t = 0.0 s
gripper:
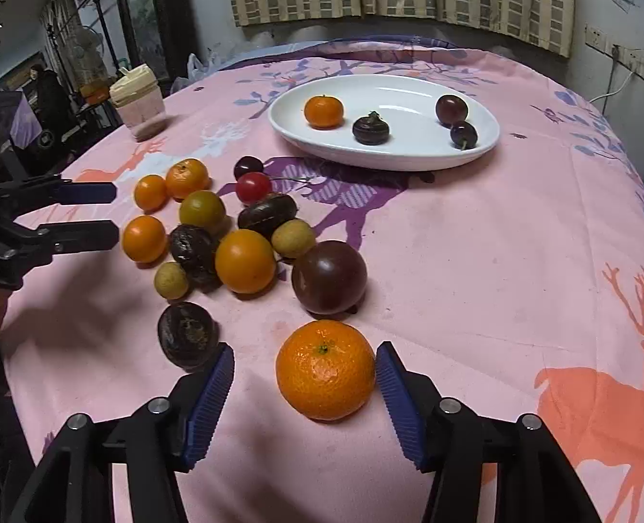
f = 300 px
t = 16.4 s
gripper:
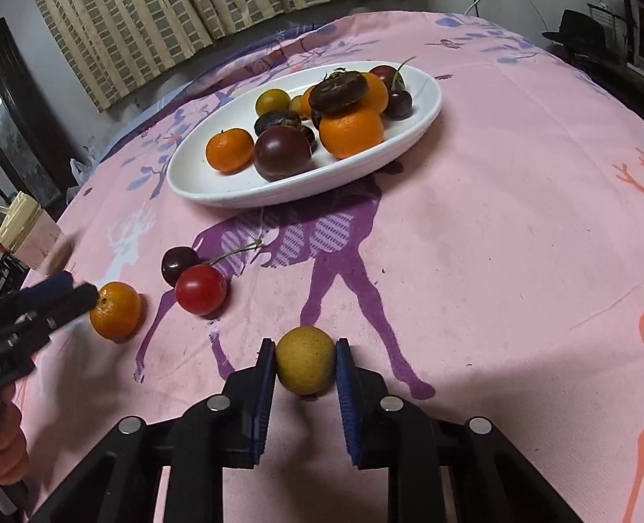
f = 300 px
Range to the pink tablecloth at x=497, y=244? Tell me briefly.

The pink tablecloth at x=497, y=244 sits 5.2 inches from the camera.

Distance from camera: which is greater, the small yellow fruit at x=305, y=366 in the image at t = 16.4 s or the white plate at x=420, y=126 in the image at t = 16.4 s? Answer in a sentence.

Between the small yellow fruit at x=305, y=366 in the image at t = 16.4 s and the white plate at x=420, y=126 in the image at t = 16.4 s, the object deeper in the scene is the white plate.

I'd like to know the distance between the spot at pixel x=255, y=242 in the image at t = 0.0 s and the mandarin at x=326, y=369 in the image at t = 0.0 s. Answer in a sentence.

The estimated distance from the mandarin at x=326, y=369 in the image at t = 0.0 s to the spot at pixel x=255, y=242 in the image at t = 0.0 s is 3.4 inches.

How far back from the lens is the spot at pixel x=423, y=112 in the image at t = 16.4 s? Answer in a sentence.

The spot at pixel x=423, y=112 in the image at t = 16.4 s has a depth from the camera of 7.9 inches.

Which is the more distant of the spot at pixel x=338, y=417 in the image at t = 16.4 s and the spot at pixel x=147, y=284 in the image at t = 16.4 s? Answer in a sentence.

Comparing the spot at pixel x=147, y=284 in the image at t = 16.4 s and the spot at pixel x=338, y=417 in the image at t = 16.4 s, the more distant object is the spot at pixel x=147, y=284 in the image at t = 16.4 s.

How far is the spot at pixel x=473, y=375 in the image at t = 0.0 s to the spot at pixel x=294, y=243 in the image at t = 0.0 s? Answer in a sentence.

The real-world distance between the spot at pixel x=473, y=375 in the image at t = 0.0 s and the spot at pixel x=294, y=243 in the image at t = 0.0 s is approximately 5.0 inches.

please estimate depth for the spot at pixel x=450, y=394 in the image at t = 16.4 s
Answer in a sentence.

Relative to the camera, the spot at pixel x=450, y=394 in the image at t = 16.4 s sits at a depth of 3.9 inches.

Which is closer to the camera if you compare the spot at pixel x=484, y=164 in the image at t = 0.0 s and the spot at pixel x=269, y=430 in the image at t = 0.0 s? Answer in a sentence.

Of the spot at pixel x=484, y=164 in the image at t = 0.0 s and the spot at pixel x=269, y=430 in the image at t = 0.0 s, the shallower in depth is the spot at pixel x=269, y=430 in the image at t = 0.0 s.

